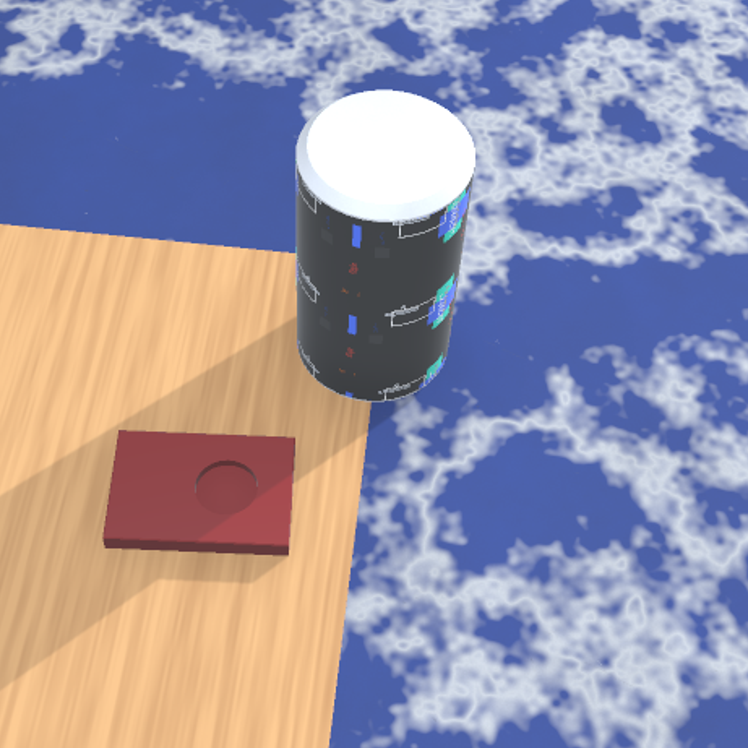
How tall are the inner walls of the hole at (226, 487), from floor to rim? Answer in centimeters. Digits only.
0.4
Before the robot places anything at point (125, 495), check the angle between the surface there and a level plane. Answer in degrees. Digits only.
0
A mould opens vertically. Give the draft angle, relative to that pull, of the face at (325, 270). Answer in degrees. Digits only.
0
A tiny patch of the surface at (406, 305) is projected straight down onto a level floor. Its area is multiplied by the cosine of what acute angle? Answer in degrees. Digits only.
90
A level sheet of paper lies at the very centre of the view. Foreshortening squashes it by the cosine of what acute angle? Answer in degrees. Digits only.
36
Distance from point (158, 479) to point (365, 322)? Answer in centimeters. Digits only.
10.5
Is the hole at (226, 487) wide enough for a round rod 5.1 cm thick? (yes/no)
no
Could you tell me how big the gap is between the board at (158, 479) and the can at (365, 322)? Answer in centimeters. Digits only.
3.0
